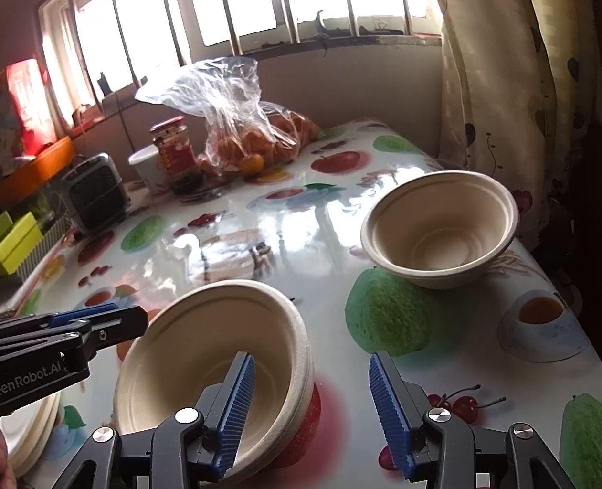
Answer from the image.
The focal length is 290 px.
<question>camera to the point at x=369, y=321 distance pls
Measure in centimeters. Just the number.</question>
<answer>21.2</answer>
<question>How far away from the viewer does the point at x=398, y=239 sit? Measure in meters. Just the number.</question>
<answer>0.258</answer>
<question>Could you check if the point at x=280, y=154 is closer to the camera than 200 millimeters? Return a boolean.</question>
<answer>false</answer>
